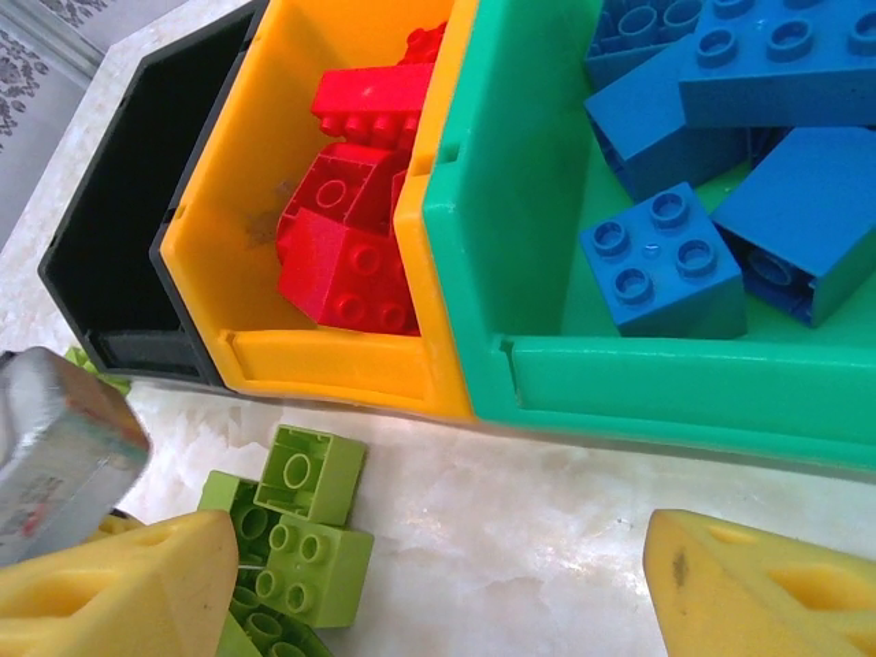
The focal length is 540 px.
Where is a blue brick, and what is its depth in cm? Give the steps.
Pixel: (663, 259)
Edges: (608, 306), (728, 251)
Size in pixels = √((728 − 608)² + (306 − 251)²) = 132 px
Physical size ≈ 3.1 cm
Depth = focal length × physical size ÷ size in pixels = 540 × 3.1 ÷ 132 = 12.7 cm
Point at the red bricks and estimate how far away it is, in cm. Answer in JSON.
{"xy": [359, 207], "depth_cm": 20.6}
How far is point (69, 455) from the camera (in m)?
0.111
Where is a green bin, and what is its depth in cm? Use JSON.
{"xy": [519, 207], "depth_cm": 15.7}
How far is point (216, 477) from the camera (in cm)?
21.2
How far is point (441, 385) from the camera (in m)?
0.160
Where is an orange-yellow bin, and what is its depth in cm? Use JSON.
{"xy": [233, 233], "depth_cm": 21.8}
